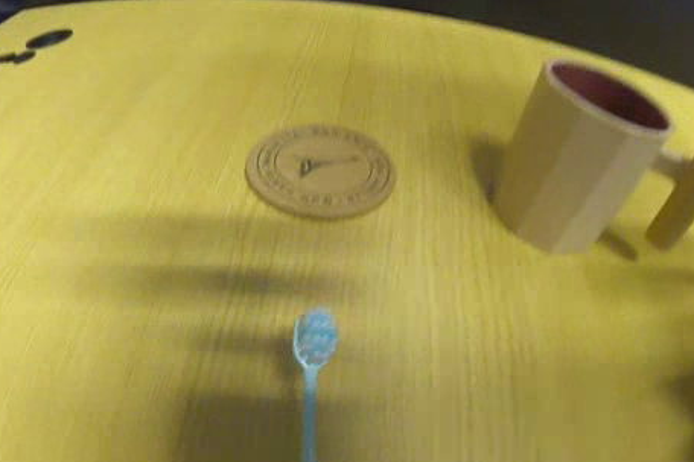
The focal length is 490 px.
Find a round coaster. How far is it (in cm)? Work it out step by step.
Location: (321, 166)
Edges: (247, 171), (391, 171)
Span in pixels = 391 - 247 = 144 px
True span ≈ 8.8 cm
Depth = focal length * true span / span in pixels = 490 * 8.8 / 144 = 29.9 cm
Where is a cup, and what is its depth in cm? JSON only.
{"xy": [592, 131], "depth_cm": 18.0}
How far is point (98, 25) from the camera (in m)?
0.436
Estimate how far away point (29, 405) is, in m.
0.185
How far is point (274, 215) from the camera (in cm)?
26.6
